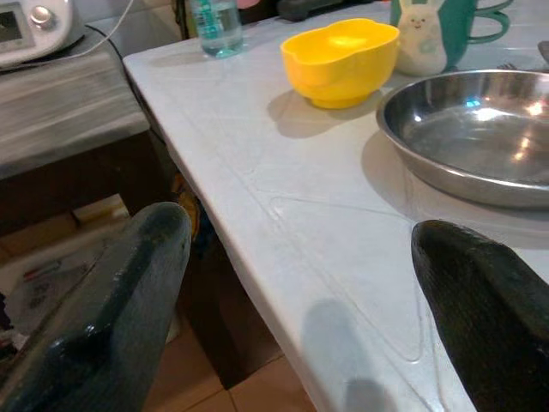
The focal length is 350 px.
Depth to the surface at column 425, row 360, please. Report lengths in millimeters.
The depth is 146mm.

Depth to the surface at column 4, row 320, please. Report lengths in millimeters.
The depth is 946mm.

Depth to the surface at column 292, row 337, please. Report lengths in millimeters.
The depth is 163mm.

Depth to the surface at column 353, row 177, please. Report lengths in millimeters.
The depth is 250mm.

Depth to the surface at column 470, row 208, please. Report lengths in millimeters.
The depth is 208mm.

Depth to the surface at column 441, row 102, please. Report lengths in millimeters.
The depth is 277mm.

